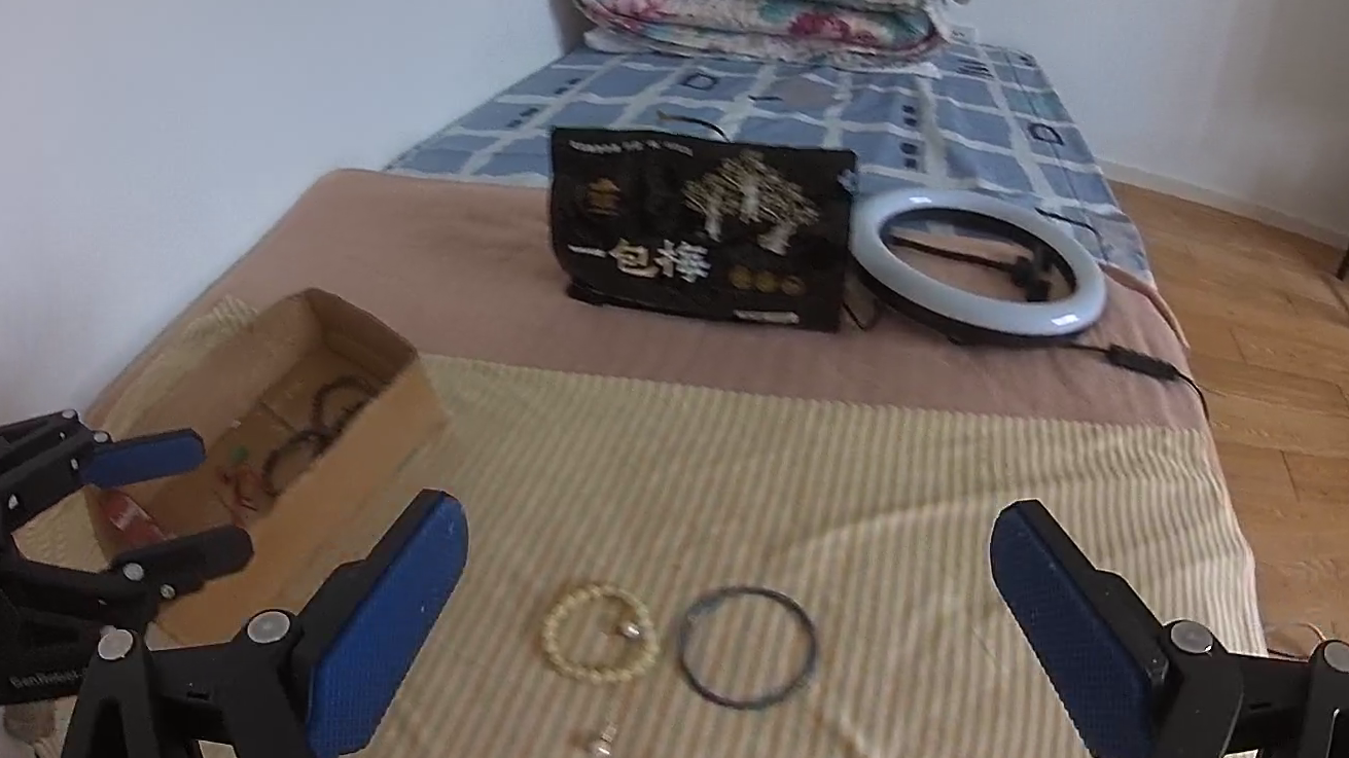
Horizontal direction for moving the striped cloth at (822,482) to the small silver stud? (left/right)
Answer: left
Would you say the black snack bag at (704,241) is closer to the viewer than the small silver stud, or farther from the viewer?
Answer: farther
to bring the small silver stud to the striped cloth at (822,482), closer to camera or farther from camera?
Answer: farther
